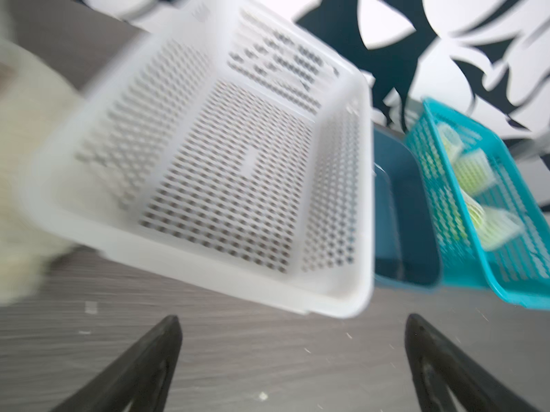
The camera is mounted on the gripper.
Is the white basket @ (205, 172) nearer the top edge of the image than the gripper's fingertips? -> yes
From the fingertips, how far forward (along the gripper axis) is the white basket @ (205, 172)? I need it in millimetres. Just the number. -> 219
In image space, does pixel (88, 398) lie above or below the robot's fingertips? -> below
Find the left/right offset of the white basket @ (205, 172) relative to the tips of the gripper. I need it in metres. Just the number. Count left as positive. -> 0.107
